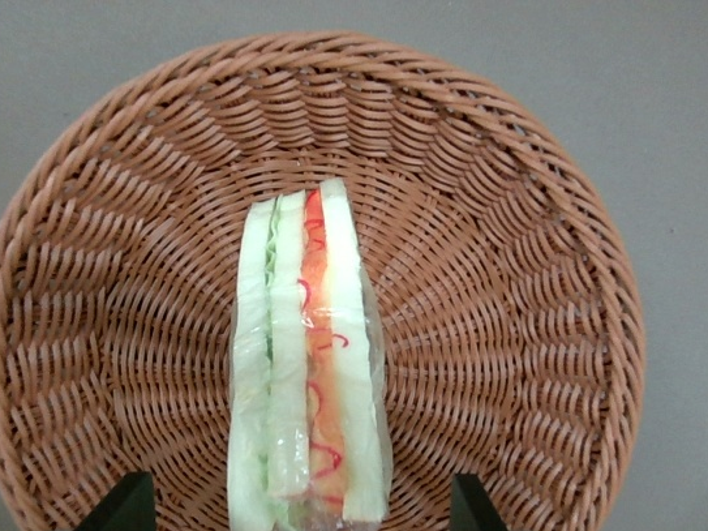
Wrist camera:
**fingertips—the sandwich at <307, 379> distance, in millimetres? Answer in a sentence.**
The separation between the fingertips and the sandwich at <307, 379> measures 35 millimetres.

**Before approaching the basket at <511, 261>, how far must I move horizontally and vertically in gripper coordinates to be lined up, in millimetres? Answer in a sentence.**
It's 96 millimetres right and 66 millimetres up in the gripper's frame.

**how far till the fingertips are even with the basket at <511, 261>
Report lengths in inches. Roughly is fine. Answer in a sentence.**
Only counting the approach direction, the basket at <511, 261> is forward of the fingertip plane by 4 inches.

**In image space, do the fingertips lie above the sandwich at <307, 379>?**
No.

